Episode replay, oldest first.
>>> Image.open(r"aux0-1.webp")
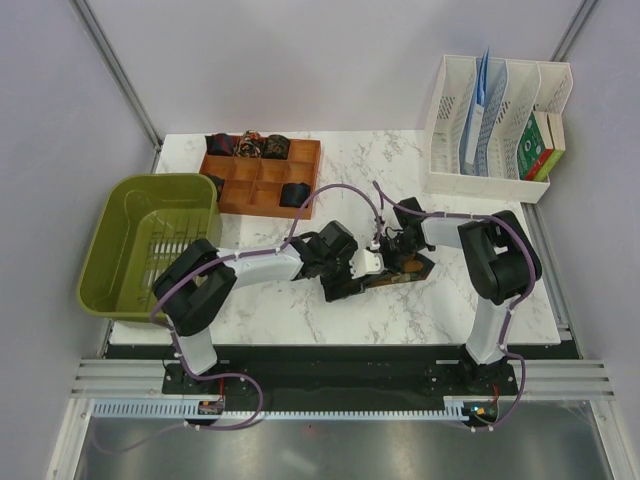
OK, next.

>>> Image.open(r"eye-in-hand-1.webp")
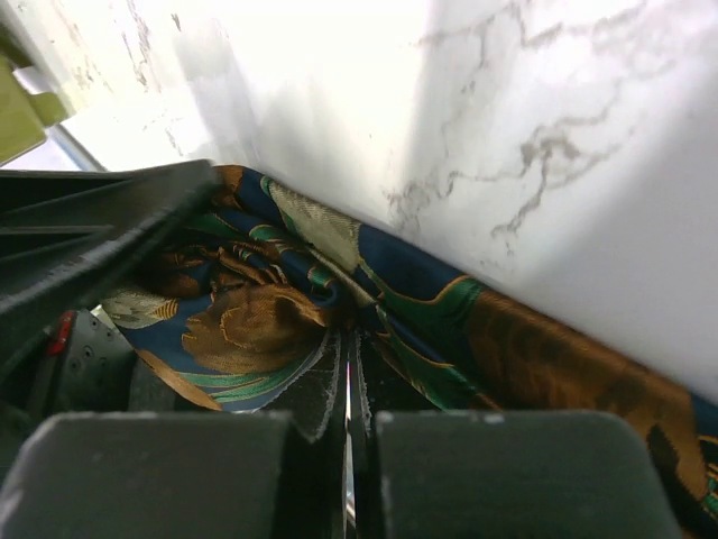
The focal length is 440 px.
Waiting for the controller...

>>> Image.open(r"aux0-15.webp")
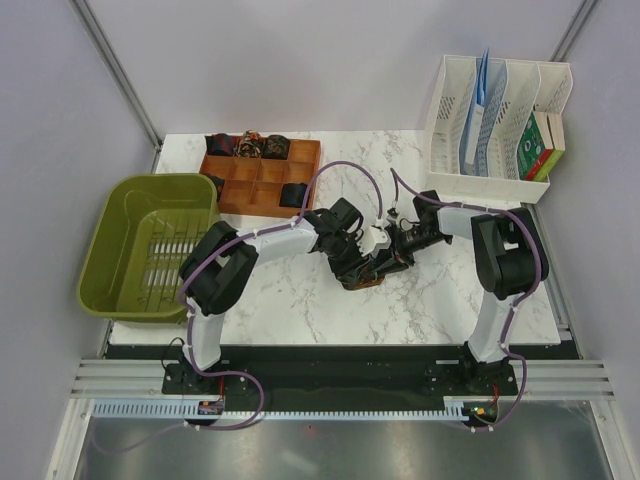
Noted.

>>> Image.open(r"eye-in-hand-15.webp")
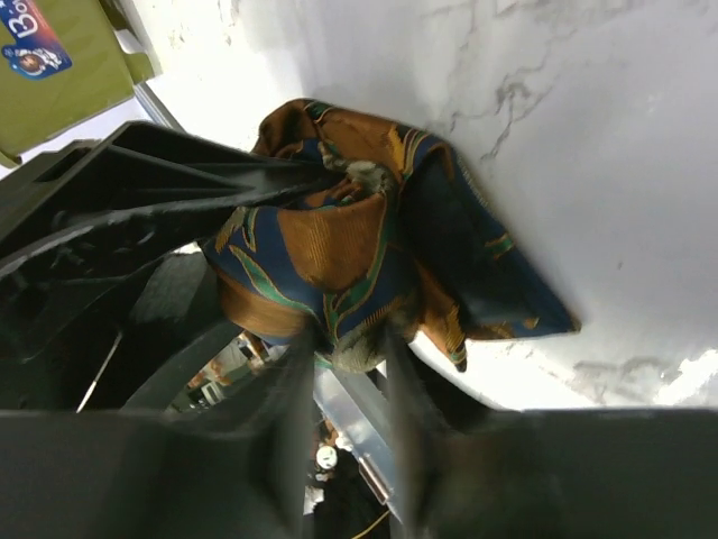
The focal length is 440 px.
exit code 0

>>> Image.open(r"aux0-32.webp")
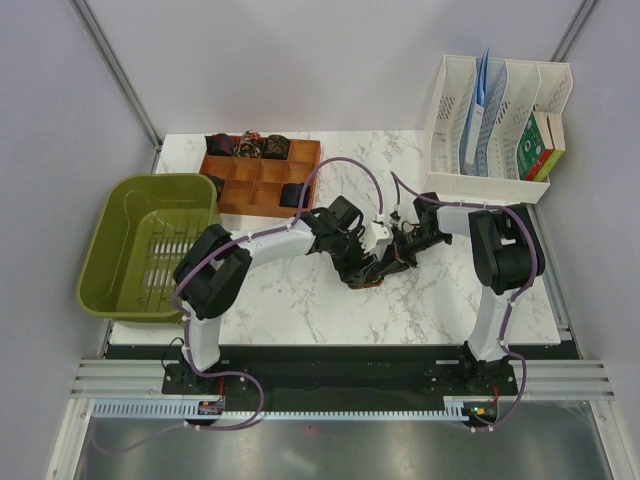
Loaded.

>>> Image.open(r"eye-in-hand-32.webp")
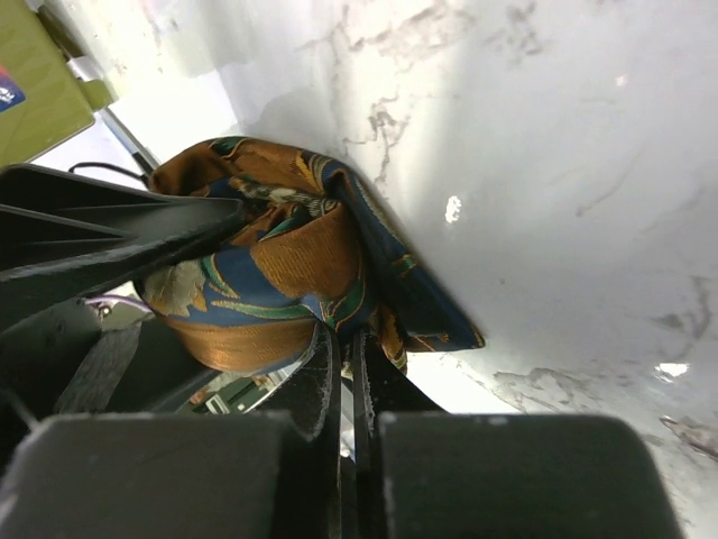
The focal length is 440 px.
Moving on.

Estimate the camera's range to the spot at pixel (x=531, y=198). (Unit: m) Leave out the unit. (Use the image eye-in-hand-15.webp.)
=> 0.10
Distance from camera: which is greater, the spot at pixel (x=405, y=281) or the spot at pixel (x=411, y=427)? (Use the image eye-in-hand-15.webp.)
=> spot at pixel (x=405, y=281)
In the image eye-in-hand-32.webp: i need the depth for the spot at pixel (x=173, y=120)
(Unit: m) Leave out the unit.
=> 0.26
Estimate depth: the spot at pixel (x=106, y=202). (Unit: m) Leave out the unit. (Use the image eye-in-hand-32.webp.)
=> 0.15
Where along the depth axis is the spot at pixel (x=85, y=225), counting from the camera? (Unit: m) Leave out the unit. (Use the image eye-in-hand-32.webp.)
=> 0.14
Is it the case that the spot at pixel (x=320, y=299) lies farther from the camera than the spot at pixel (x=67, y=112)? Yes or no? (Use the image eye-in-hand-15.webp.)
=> No.
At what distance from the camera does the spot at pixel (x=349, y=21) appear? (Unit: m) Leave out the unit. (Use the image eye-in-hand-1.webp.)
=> 0.07
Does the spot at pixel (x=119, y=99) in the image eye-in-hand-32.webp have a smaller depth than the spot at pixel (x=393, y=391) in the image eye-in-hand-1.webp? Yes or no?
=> No.
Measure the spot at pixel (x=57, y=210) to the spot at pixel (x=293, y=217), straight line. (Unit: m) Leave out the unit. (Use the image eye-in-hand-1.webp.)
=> 0.07
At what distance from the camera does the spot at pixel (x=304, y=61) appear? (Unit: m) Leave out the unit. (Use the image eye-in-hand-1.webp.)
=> 0.09
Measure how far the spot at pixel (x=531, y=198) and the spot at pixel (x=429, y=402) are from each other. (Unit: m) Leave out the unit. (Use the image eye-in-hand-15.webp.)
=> 0.05
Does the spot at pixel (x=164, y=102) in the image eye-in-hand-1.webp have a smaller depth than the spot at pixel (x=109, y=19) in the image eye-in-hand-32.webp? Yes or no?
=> Yes.
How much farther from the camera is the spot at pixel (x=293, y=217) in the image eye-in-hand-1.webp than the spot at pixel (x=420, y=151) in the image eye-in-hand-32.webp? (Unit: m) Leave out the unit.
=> 0.05
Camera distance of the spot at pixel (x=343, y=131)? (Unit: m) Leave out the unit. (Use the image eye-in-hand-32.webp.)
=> 0.10
